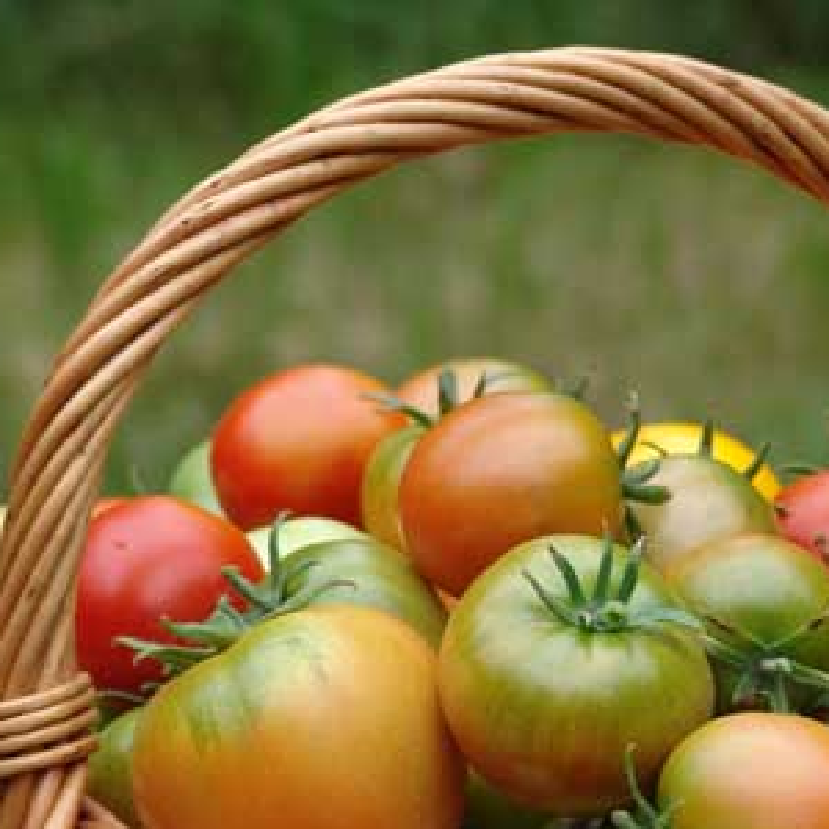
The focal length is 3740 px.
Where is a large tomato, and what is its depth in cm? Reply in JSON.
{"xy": [305, 769], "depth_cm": 87.3}
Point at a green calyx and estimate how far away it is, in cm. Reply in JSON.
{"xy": [603, 595], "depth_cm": 89.1}
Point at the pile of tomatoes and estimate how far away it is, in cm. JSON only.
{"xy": [603, 681], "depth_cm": 88.1}
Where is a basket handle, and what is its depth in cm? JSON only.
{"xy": [263, 208], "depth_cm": 90.2}
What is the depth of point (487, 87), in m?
0.917
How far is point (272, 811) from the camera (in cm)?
87.3
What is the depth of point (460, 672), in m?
0.883
